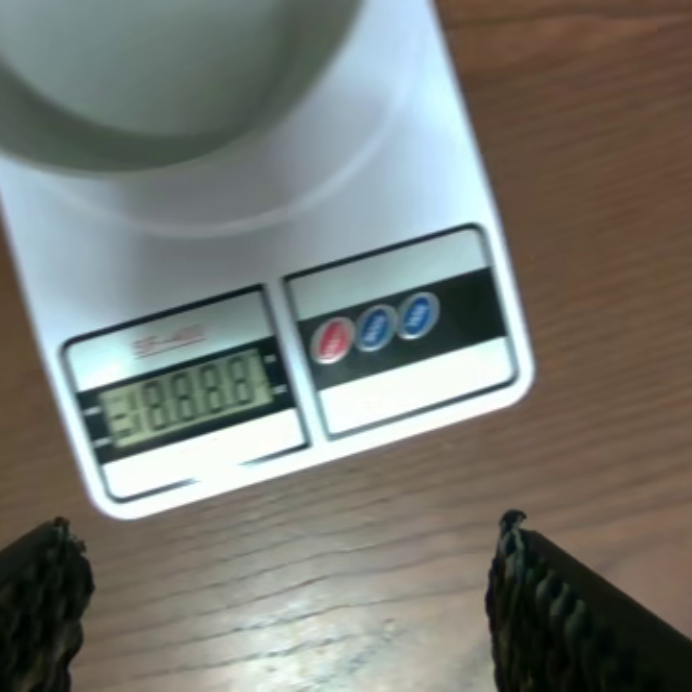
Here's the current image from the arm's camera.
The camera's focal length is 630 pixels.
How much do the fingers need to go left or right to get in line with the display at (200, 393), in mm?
29 mm left
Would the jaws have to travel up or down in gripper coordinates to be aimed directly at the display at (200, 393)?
down
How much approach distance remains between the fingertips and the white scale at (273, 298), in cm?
about 11.4 cm
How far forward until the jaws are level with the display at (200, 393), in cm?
about 10.2 cm
